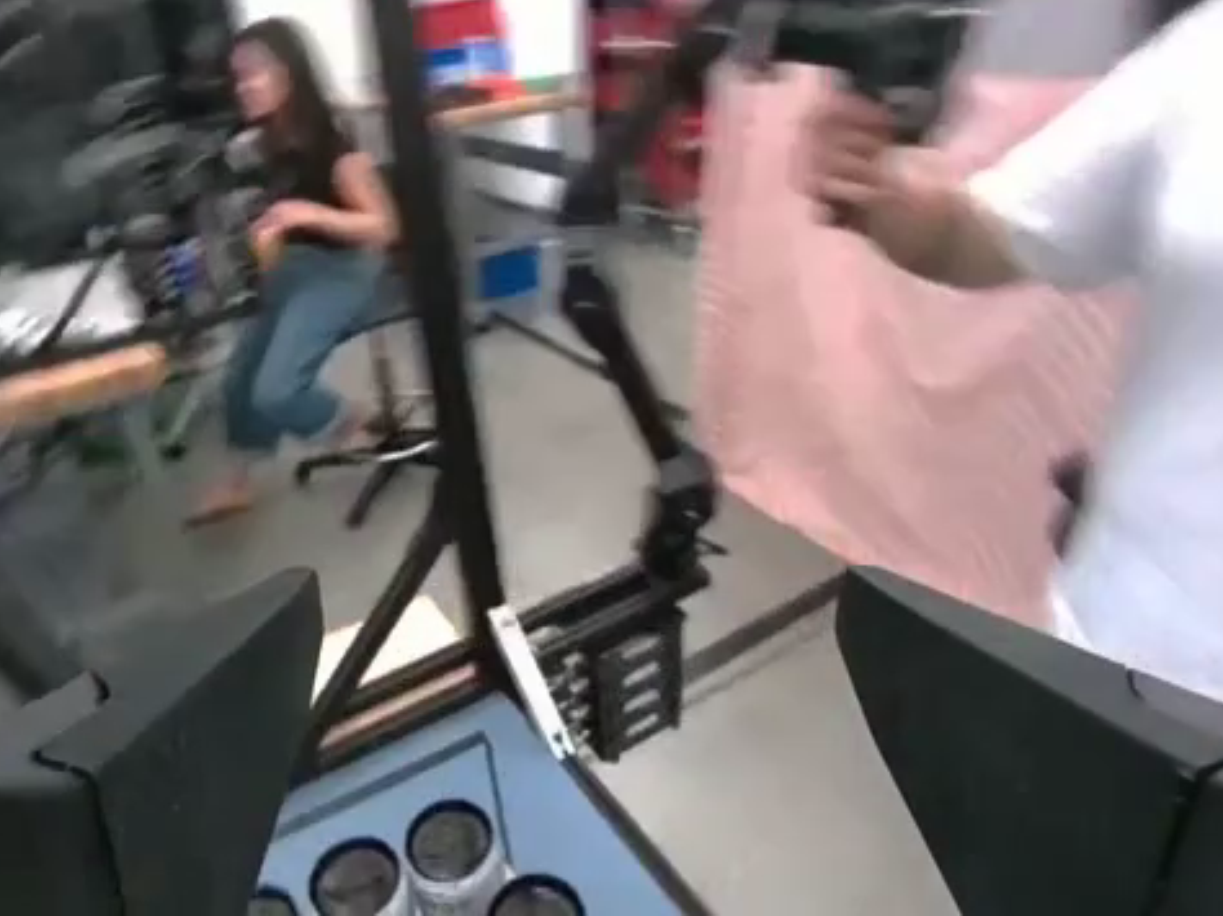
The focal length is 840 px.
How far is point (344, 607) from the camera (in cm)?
230.0
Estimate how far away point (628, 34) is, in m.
3.794
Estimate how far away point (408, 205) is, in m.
0.595
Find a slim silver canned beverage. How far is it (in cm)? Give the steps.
Pixel: (452, 850)
Opposite edges: (406, 857), (504, 857)
Size in pixels = 504 - 406 = 98 px
True size ≈ 6.2 cm
Depth = focal length * true size / size in pixels = 840 * 6.2 / 98 = 53.1 cm
